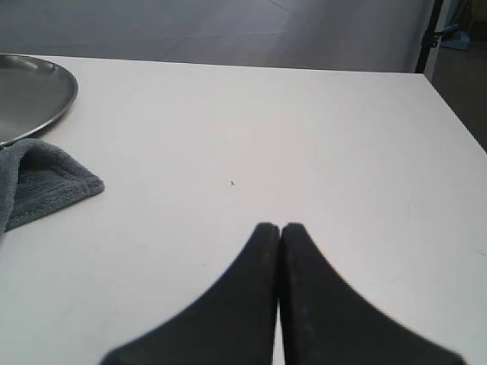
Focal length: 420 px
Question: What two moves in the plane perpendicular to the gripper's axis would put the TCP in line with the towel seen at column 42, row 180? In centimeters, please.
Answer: 20.6 left; 8.0 down

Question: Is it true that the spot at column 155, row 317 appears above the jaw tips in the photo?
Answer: no

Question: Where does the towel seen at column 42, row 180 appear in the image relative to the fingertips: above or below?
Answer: above

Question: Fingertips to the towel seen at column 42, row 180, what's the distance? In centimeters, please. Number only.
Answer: 33.6

